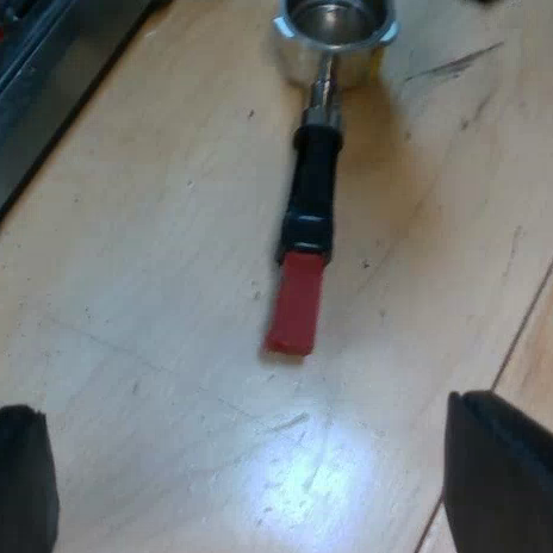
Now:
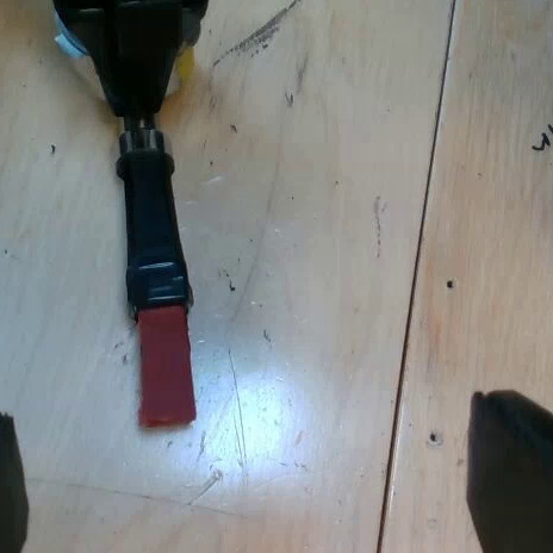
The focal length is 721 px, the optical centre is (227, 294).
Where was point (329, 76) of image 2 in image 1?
[506, 114]
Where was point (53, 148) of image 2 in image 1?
[251, 113]
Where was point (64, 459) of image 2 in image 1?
[186, 358]
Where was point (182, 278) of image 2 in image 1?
[328, 233]
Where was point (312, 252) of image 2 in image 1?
[446, 256]
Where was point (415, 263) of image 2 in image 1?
[538, 293]
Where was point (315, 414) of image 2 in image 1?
[407, 391]
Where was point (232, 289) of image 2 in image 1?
[366, 266]
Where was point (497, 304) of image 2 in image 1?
out of view
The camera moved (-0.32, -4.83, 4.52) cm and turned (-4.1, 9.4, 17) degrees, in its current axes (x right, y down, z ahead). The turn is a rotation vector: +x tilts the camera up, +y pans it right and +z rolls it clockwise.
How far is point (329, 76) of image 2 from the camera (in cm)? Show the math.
In image 1: (506, 114)
Lens distortion: small
With the camera's turn undone = (506, 114) rotated by (4.1, -9.4, -17) degrees = (314, 12)
Shift in y = 12 − 76 = -64 px
Pixels from centre = 12 − 294 = -282 px
Depth = (focal length × move down − pixels from centre × move ahead) ÷ shift = (721 × (-4.83) − (-282) × 4.52) ÷ (-64) = (-3482.43 − (-1274.64)) ÷ (-64) = -2207.79 ÷ (-64) = 34.5 cm
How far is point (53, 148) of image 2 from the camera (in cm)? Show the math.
In image 1: (251, 113)
Lens distortion: small
With the camera's turn undone = (251, 113) rotated by (4.1, -9.4, -17) degrees = (69, 73)
Shift in y = 73 − 148 = -75 px
Pixels from centre = 73 − 294 = -221 px
Depth = (focal length × move down − pixels from centre × move ahead) ÷ shift = (721 × (-4.83) − (-221) × 4.52) ÷ (-75) = (-3482.43 − (-998.92)) ÷ (-75) = -2483.51 ÷ (-75) = 33.1 cm
